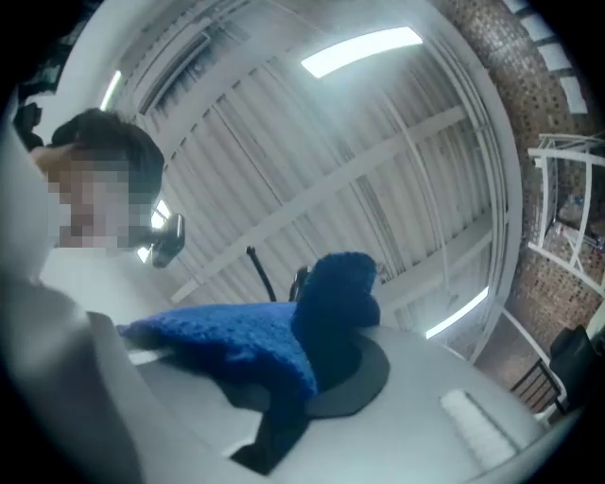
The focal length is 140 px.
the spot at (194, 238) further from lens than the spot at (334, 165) yes
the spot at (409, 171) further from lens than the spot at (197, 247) no
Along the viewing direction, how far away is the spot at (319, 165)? around 1.4m
